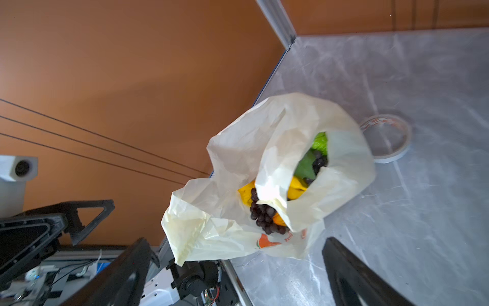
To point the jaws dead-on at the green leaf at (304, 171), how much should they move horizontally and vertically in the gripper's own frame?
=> It's 14.5 centimeters to the right and 12.0 centimeters down.
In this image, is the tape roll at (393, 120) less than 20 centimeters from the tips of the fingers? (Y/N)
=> N
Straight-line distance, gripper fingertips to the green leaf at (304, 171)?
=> Around 30.9 centimeters, I'd say.
